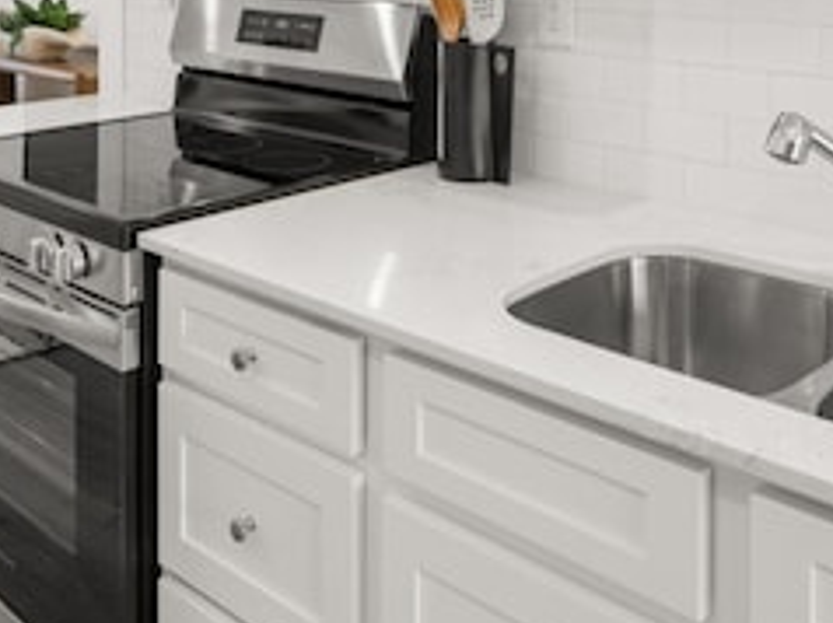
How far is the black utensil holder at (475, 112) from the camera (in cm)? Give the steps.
Endpoints: (475, 41), (472, 183)
Physical span ≈ 24.0 cm
Span in pixels = sqrt((475 - 472)^2 + (183 - 41)^2) = 142 px
Focal length ≈ 1220 px
Distance from the camera = focal length * physical span / span in pixels = 1220 * 24.0 / 142 = 206.2 cm
